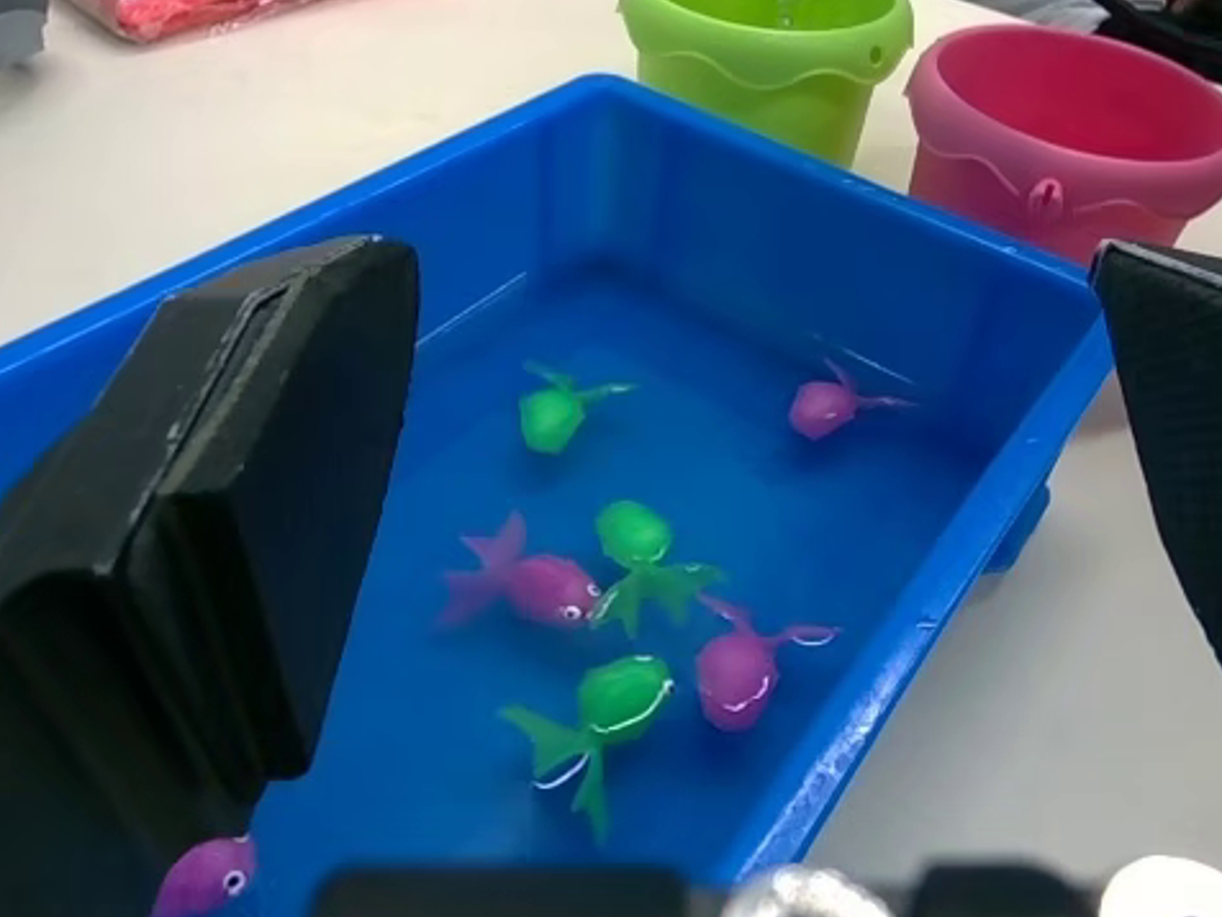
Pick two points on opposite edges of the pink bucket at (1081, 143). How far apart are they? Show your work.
Real span ≈ 10.4 cm
Edges: (912, 77), (1220, 199)
Apparent span = sqrt((1220 - 912)^2 + (199 - 77)^2) = 331 px
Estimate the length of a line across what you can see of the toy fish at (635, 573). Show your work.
Real span ≈ 3.0 cm
Edges: (594, 619), (672, 534)
Apparent span = sqrt((672 - 594)^2 + (619 - 534)^2) = 115 px
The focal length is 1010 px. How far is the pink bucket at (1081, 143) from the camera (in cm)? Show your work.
Distance = focal length * real span / apparent span = 1010 * 10.4 / 331 = 31.7 cm
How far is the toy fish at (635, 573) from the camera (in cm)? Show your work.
Distance = focal length * real span / apparent span = 1010 * 3.0 / 115 = 26.3 cm
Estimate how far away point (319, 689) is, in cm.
7.1
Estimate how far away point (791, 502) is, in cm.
29.1
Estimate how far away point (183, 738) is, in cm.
6.1
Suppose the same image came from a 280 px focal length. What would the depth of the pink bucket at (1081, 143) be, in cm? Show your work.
Distance = focal length * real span / apparent span = 280 * 10.4 / 331 = 8.8 cm
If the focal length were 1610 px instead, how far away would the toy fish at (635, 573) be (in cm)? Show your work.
Distance = focal length * real span / apparent span = 1610 * 3.0 / 115 = 42.0 cm
